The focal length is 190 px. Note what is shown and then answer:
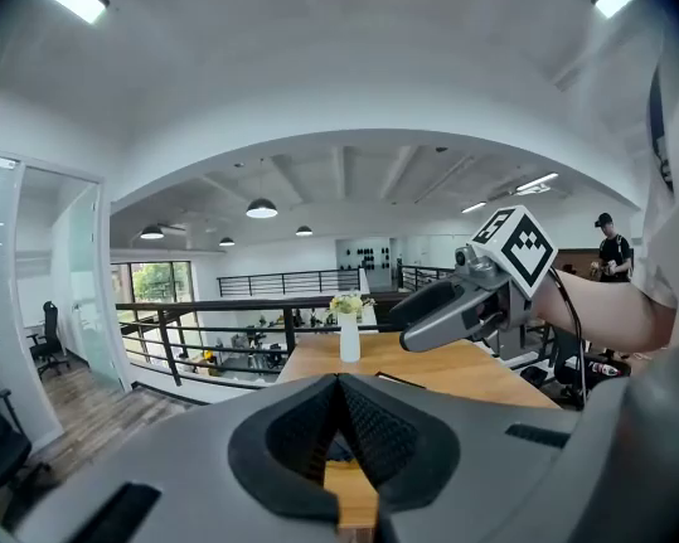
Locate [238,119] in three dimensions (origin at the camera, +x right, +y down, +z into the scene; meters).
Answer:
(-0.780, -1.235, 1.181)

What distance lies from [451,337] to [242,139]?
1.697 metres

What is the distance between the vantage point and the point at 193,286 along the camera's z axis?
6.101 m

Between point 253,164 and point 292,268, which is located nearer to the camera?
point 253,164

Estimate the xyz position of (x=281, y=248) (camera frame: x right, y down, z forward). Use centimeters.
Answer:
(-230.1, -92.3, 734.1)

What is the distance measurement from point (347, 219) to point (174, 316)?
707.0cm

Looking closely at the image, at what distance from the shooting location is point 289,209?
692.0 centimetres

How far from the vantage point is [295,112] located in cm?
116.5

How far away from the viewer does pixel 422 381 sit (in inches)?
26.01

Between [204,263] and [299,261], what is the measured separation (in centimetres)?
382.4

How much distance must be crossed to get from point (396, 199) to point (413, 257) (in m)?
2.679

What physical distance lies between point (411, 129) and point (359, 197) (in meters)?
5.995

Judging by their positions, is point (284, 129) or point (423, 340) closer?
point (423, 340)

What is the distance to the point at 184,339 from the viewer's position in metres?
5.185

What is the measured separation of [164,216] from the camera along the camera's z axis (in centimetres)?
363.7

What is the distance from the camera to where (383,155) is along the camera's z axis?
4.195m

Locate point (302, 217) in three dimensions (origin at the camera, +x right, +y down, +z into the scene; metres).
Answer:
(-1.381, -2.086, 7.061)

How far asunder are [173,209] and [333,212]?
525.9 centimetres

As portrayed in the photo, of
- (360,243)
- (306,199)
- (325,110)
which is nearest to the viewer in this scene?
(325,110)

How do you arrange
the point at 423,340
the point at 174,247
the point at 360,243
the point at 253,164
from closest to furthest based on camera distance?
the point at 423,340, the point at 253,164, the point at 174,247, the point at 360,243

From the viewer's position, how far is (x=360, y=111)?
114.8 centimetres

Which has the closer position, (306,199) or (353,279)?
(306,199)

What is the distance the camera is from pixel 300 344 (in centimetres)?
104.9
